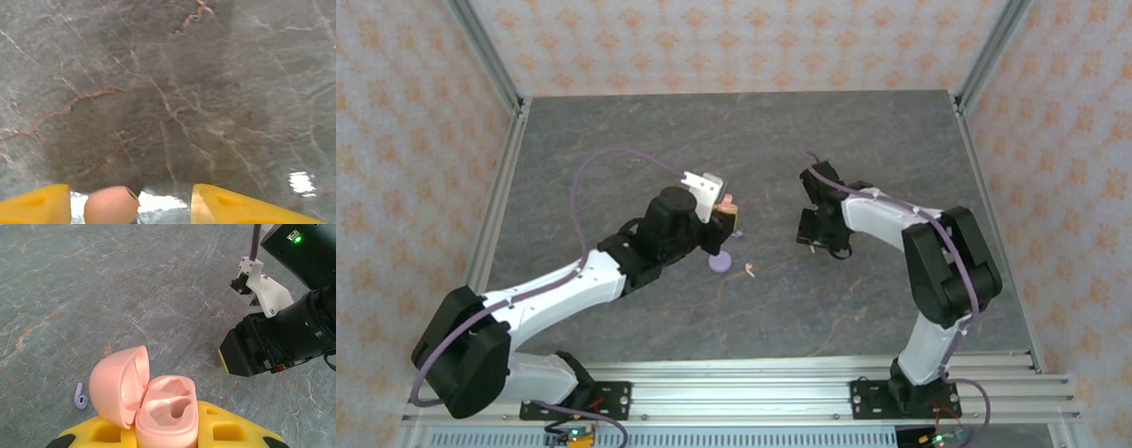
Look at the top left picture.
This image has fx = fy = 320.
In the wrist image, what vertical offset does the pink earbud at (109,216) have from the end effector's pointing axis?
Down by 0.003 m
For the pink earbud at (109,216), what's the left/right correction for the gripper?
Left by 0.006 m
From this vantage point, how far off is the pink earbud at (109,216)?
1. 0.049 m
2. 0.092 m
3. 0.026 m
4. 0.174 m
2
